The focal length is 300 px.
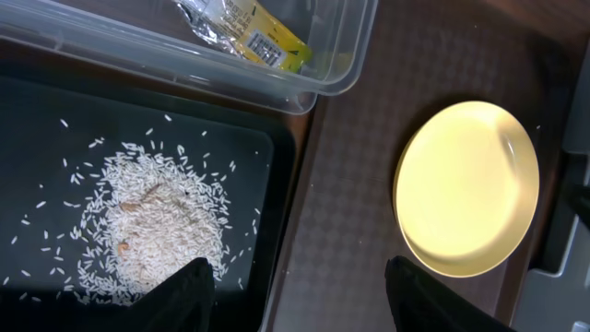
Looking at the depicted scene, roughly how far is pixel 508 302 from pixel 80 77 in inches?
19.80

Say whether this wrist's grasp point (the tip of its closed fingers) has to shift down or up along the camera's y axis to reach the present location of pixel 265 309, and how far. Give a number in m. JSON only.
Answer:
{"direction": "down", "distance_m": 0.091}

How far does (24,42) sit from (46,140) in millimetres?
70

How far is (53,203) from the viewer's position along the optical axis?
230 mm

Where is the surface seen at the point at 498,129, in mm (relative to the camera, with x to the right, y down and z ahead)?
(229, -42, 337)

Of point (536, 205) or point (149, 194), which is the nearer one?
point (149, 194)

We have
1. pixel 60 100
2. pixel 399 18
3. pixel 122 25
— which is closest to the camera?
pixel 122 25

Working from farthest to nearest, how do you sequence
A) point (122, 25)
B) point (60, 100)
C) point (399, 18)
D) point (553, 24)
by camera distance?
point (553, 24) → point (399, 18) → point (60, 100) → point (122, 25)

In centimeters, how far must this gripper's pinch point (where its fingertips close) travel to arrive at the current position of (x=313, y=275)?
21.2

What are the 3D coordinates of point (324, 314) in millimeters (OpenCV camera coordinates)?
(27, 149, 301)

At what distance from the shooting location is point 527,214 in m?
0.350

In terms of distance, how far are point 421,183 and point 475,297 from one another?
0.162 m

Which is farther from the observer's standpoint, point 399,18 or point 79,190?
point 399,18

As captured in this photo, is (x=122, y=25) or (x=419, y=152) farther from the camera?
(x=419, y=152)

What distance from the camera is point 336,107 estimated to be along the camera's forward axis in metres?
0.286

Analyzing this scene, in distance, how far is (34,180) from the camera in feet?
0.740

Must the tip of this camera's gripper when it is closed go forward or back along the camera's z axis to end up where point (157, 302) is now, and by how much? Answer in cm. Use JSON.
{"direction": "back", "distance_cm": 3.1}

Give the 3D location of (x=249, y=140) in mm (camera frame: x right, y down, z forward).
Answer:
(-42, -23, 267)

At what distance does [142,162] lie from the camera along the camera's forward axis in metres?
0.244

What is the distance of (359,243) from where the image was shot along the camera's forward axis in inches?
11.98

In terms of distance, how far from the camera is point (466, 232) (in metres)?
0.340

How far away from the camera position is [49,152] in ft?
0.743

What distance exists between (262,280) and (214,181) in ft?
0.325

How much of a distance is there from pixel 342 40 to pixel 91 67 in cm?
18.7

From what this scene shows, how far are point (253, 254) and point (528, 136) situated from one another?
0.347m

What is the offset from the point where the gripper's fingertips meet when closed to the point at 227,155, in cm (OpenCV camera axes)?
(-6.0, -4.4, 16.7)

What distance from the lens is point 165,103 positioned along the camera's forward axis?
241 mm
